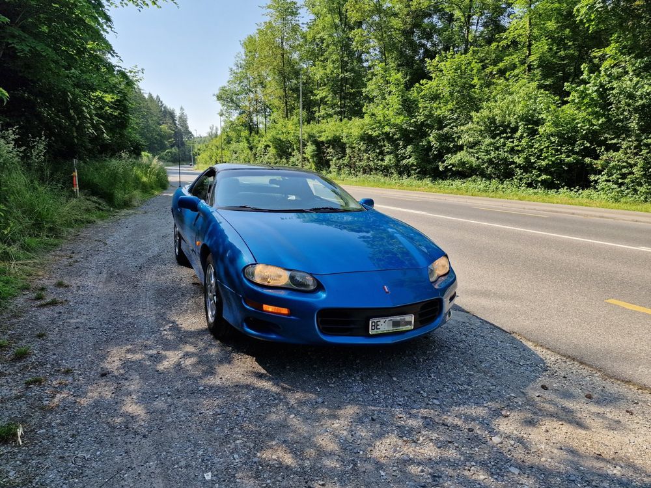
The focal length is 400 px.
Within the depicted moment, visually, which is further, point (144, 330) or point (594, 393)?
point (144, 330)

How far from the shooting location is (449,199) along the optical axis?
1764cm

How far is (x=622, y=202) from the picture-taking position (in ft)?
47.3

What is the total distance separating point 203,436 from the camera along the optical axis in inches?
84.6

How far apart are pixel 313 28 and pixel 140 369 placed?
45.1m

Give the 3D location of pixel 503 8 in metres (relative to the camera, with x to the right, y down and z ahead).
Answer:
(12.74, -16.89, 28.62)

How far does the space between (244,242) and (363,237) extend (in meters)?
0.96

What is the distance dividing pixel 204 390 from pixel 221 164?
3.24 meters

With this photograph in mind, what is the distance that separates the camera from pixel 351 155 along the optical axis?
32.2m

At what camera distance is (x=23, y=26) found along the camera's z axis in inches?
284

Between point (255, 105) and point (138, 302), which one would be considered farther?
point (255, 105)

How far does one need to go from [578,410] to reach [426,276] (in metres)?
1.22

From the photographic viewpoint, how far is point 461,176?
73.9 feet

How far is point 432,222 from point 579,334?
6.57 meters

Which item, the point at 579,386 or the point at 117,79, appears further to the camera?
the point at 117,79

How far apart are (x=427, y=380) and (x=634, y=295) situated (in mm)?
3403

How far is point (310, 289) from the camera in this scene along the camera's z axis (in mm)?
2645

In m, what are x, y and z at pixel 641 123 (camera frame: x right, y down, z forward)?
(10.91, -4.17, 13.81)

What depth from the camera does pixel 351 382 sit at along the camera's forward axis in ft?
8.84

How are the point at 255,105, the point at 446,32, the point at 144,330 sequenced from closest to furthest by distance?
1. the point at 144,330
2. the point at 446,32
3. the point at 255,105

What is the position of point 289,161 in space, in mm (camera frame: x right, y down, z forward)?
(-3996, -9181, 44250)

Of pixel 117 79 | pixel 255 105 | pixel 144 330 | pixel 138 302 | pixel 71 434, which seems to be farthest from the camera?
pixel 255 105

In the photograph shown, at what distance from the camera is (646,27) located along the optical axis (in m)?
14.3
